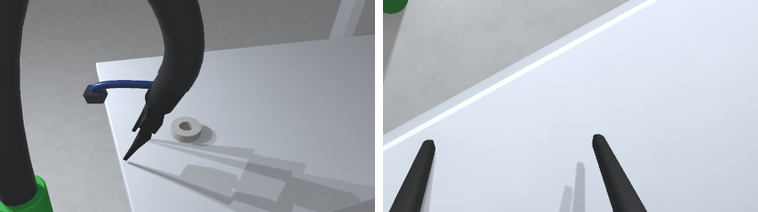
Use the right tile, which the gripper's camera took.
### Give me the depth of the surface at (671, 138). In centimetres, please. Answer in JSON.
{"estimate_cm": 18.2}

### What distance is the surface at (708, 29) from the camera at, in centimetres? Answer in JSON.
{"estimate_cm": 17.5}

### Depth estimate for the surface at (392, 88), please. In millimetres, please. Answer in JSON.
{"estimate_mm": 660}

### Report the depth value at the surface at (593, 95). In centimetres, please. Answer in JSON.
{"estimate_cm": 15.7}

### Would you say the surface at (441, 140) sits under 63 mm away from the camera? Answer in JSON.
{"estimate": false}

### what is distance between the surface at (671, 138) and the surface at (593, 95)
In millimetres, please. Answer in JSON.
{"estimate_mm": 55}

